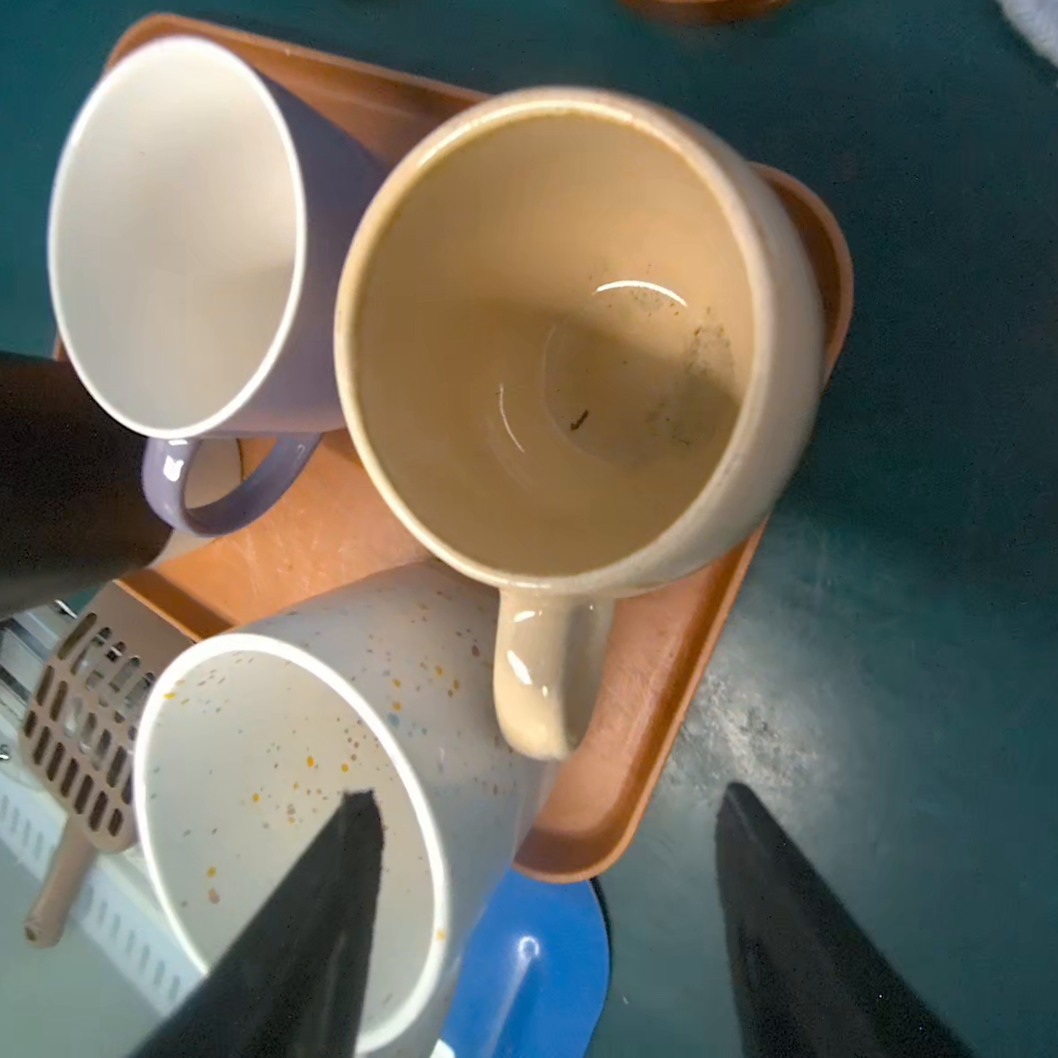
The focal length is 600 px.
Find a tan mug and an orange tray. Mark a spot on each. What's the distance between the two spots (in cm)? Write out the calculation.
Tan mug: at (581, 326), depth ~ 19.6 cm
Orange tray: at (330, 535), depth ~ 24.1 cm
Gap in the image plane ~ 11.6 cm
Depth gap = 24.1 - 19.6 = 4.5 cm
Straight-line distance = sqrt(gap in the image plane**2 + depth gap**2) = sqrt(11.6**2 + 4.5**2) = 12.4 cm
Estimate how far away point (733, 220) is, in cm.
9.9
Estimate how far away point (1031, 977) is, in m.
0.17
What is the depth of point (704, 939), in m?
0.20
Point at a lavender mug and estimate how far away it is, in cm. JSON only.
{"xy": [210, 188], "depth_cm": 17.7}
